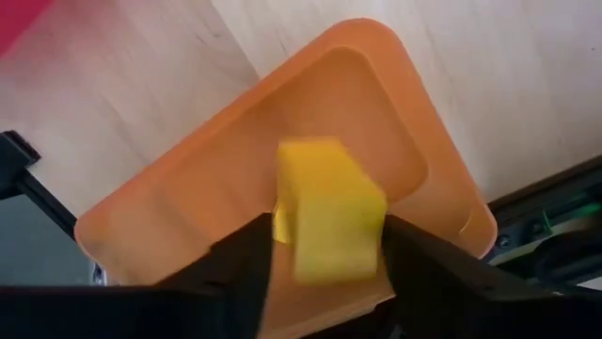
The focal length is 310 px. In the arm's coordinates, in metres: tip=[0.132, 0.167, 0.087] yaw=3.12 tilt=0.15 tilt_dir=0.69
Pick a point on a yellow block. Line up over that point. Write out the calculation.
Yellow block: pixel (328, 212)
Spot straight below the gripper: (332, 223)
Offset right in the picture ~ -0.001 m
Offset up in the picture ~ 0.010 m
Picture right, in the arm's axes = (cos(yaw), sin(yaw)) = (cos(3.12), sin(3.12)) = (-1.000, 0.022)
Picture up, in the arm's axes = (-sin(yaw), cos(yaw)) = (-0.022, -1.000)
Move = offset right * picture right + offset up * picture up = -0.001 * (-1.000, 0.022) + 0.010 * (-0.022, -1.000) = (0.001, -0.010) m
Target = tip + move = (0.132, 0.167) + (0.001, -0.010) = (0.133, 0.157) m
Distance to move = sqrt(0.001**2 + (-0.010)**2) = 0.010 m
Lined up before moving (within 0.02 m)? 0.010 < 0.02, so yes
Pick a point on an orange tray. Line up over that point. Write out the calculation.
Orange tray: pixel (188, 217)
Spot straight below the gripper: (332, 223)
Offset right in the picture ~ -0.109 m
Offset up in the picture ~ -0.068 m
Picture right, in the arm's axes = (cos(yaw), sin(yaw)) = (cos(3.12), sin(3.12)) = (-1.000, 0.022)
Picture up, in the arm's axes = (-sin(yaw), cos(yaw)) = (-0.022, -1.000)
Move = offset right * picture right + offset up * picture up = -0.109 * (-1.000, 0.022) + (-0.068) * (-0.022, -1.000) = (0.110, 0.066) m
Target = tip + move = (0.132, 0.167) + (0.110, 0.066) = (0.242, 0.233) m
Distance to move = sqrt(0.110**2 + 0.066**2) = 0.128 m
Lined up before moving (within 0.02 m)? 0.128 >= 0.02, so no
